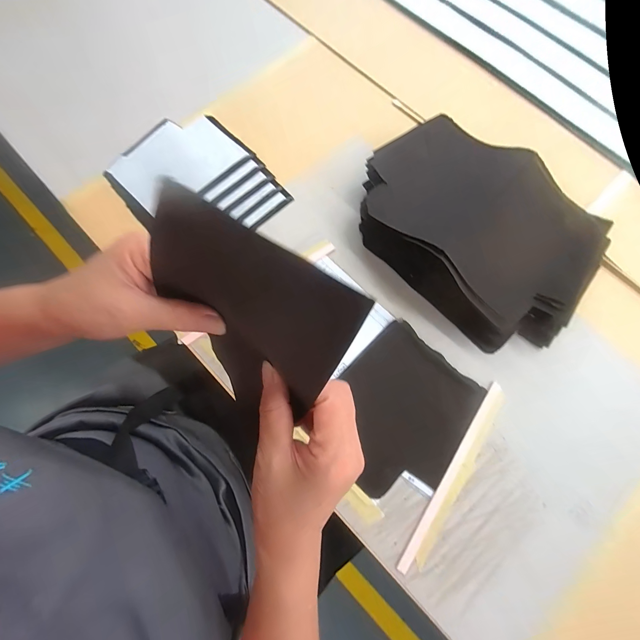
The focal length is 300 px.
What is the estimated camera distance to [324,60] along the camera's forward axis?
1.446 ft

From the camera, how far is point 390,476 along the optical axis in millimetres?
319

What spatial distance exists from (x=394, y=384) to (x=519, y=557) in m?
0.209

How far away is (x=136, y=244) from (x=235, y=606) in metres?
0.319

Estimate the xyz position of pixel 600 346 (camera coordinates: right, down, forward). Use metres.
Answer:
(0.336, 0.032, 0.360)

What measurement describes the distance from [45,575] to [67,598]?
0.017 metres

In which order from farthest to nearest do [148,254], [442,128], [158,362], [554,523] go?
[158,362]
[442,128]
[554,523]
[148,254]

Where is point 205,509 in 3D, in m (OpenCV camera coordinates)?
(-0.118, 0.195, 0.310)

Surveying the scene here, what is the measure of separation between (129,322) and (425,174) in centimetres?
34.2

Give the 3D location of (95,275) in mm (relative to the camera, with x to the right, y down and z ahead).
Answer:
(-146, -29, 195)

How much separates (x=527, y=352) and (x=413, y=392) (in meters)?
0.153

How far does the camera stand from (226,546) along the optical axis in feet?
1.020

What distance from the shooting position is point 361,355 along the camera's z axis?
351 millimetres

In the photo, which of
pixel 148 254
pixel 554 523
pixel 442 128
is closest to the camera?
pixel 148 254

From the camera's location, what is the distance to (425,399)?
1.084 ft

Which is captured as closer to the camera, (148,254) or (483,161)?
(148,254)

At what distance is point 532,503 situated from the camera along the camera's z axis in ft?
1.036

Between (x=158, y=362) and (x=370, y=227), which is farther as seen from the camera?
(x=158, y=362)

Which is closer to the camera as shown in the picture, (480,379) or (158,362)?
(480,379)

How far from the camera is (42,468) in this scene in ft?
0.689

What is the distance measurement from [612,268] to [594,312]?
2.46 inches

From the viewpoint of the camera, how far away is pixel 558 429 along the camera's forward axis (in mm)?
339

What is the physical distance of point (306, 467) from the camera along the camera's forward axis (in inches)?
7.29
